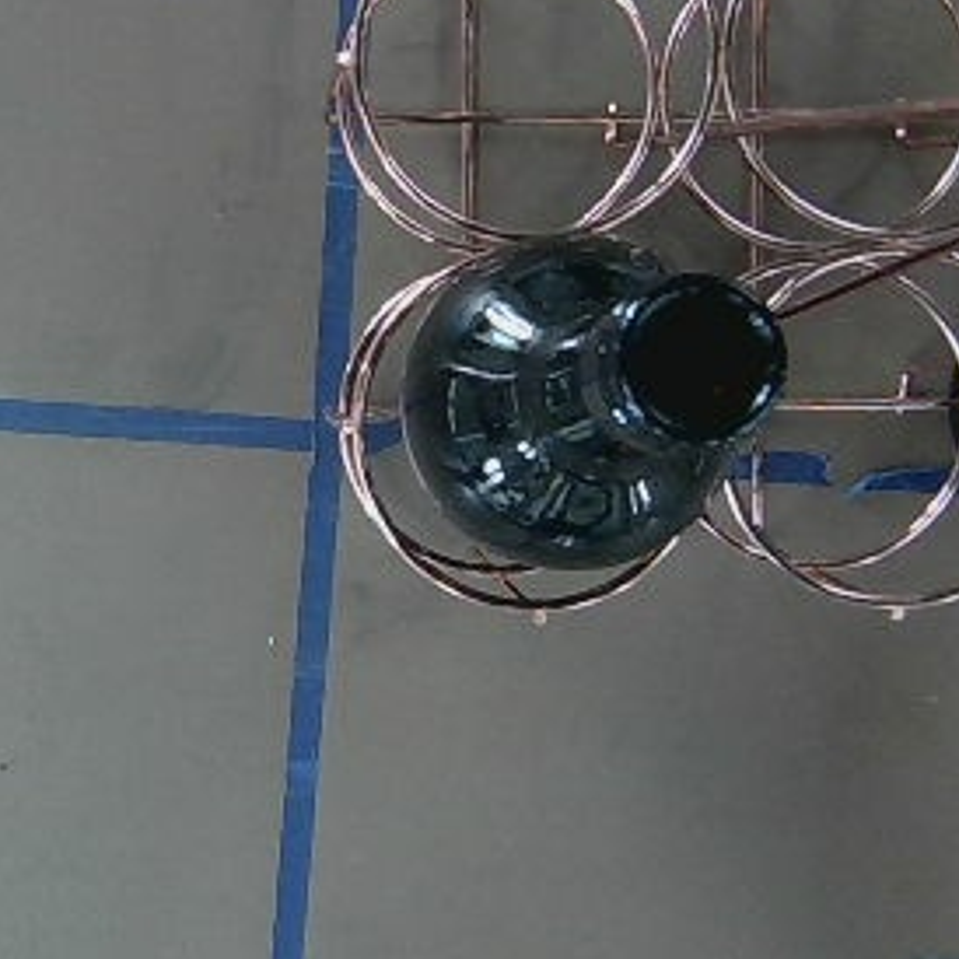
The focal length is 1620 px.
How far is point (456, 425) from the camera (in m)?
0.334
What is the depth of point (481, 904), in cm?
50.7
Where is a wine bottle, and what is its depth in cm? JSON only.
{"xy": [589, 390], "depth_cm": 27.0}
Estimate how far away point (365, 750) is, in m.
0.504
